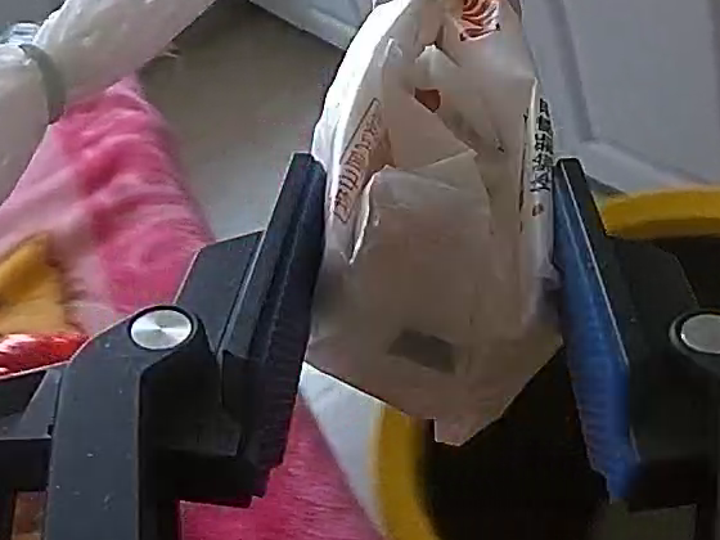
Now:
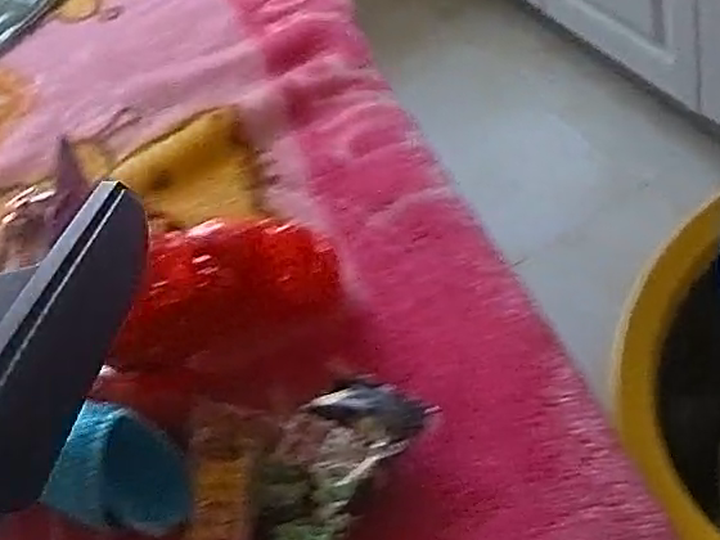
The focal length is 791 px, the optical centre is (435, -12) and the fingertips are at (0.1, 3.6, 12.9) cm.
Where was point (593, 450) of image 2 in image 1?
[319, 513]
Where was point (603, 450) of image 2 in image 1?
[329, 513]
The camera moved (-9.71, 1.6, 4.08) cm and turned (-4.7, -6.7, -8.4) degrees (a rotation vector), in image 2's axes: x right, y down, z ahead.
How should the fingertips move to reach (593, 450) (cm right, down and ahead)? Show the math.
In image 1: (319, 513)
Lens distortion: too large to triangulate
Depth by eye ≈ 23.7 cm
Right of the camera ≈ 5.5 cm
Down from the camera ≈ 16.1 cm
Offset = (right, down, depth) - fingertips = (5.5, 16.1, 23.7) - (0.1, 3.6, 12.9) = (5.4, 12.5, 10.8) cm
If I closed now, would that point be between the fingertips? no
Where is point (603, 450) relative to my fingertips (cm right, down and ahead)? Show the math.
In image 1: (329, 513)
Lens distortion: too large to triangulate
Depth by eye ≈ 23.7 cm
Right of the camera ≈ 5.8 cm
Down from the camera ≈ 16.1 cm
Offset = (right, down, depth) - fingertips = (5.8, 16.1, 23.7) - (0.1, 3.6, 12.9) = (5.7, 12.5, 10.8) cm
If I closed now, would that point be between the fingertips? no
